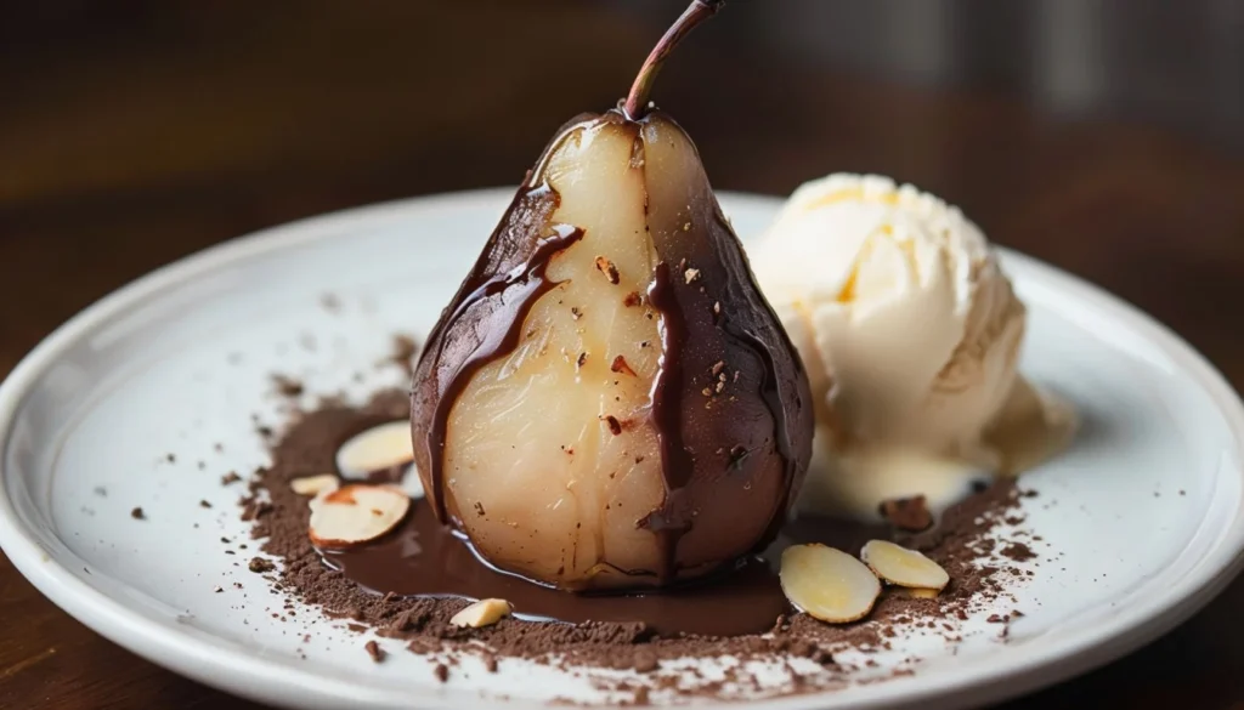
<question>Tell me the distance between the camera and the sliced almond at (827, 584). Answer in metres. Reply in plain English.</question>
<answer>The camera is 0.389 m from the sliced almond at (827, 584).</answer>
<question>how far apart the point at (835, 409) and the point at (940, 560)
Answer in metres. Reply in plain English.</question>
<answer>About 0.049 m, straight-line.</answer>
<question>Quick check: how far is the toasted almond slice at (356, 513) from the point at (1058, 543) (metres)? Reply in plain English.</question>
<answer>Roughly 0.124 m in a straight line.</answer>
<question>what is distance of the toasted almond slice at (356, 513) to the camera
Answer in metres. Reply in plain English.</question>
<answer>The toasted almond slice at (356, 513) sits about 0.410 m away.</answer>
<question>What's the camera depth reading for the dessert on plate at (902, 345) (metres)? Reply in plain English.</question>
<answer>Approximately 0.434 m.</answer>
<question>Checking: how far is the point at (940, 560) from my camera right now (metres)? Reply in plain English.</question>
<answer>Roughly 0.401 m from the viewpoint.</answer>
<question>Based on this photo, what's the distance between the dessert on plate at (902, 345) and the sliced almond at (827, 584) (metres)? Reply in plain English.</question>
<answer>Close to 0.064 m.</answer>
<question>Say the depth of the point at (948, 410). Answer in metres. Reply in plain English.</question>
<answer>Estimated at 0.440 m.</answer>
